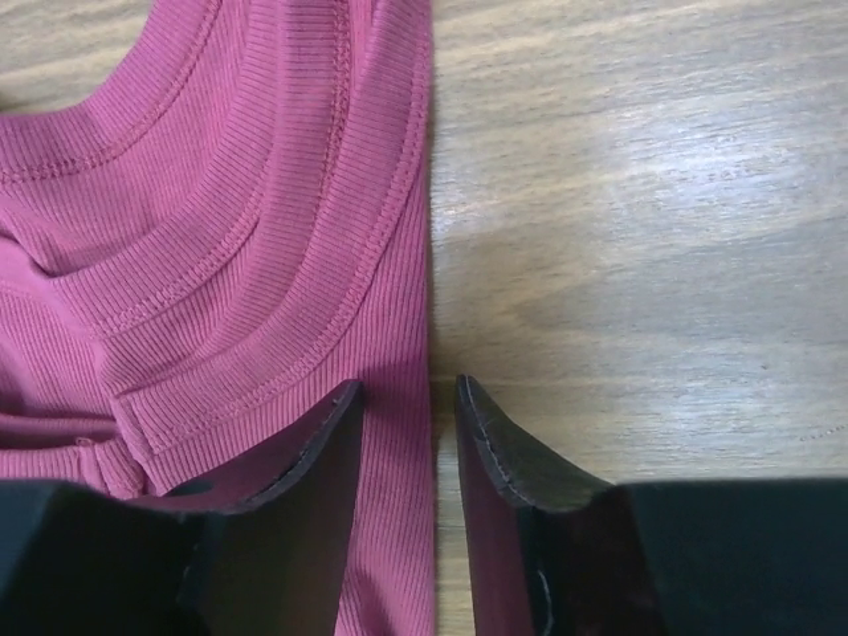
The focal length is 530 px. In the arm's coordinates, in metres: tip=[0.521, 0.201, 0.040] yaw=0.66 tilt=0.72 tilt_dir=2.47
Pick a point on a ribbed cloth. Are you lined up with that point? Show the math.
Ribbed cloth: at (213, 224)
Spot straight below the gripper: (411, 385)
Error right in the image ~ -0.058 m
Error up in the image ~ 0.048 m
Image right, in the arm's axes = (cos(yaw), sin(yaw)) = (cos(0.66), sin(0.66)) = (0.790, 0.613)
Image up, in the arm's axes = (-sin(yaw), cos(yaw)) = (-0.613, 0.790)
Move = error right * image right + error up * image up = -0.058 * (0.790, 0.613) + 0.048 * (-0.613, 0.790) = (-0.075, 0.002) m
New position = tip + move = (0.521, 0.201) + (-0.075, 0.002) = (0.446, 0.203) m
Length of the move = sqrt((-0.075)**2 + 0.002**2) = 0.075 m
Lined up (within 0.02 m)? 0.075 >= 0.02, so no
